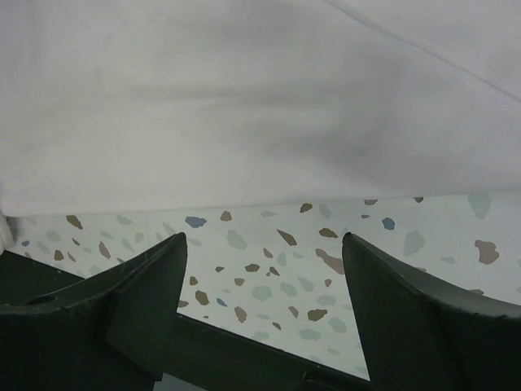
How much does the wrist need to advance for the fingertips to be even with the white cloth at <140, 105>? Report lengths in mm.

115 mm

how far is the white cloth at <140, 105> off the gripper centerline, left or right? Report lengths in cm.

left by 8.9 cm

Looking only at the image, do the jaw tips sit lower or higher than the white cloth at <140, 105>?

lower

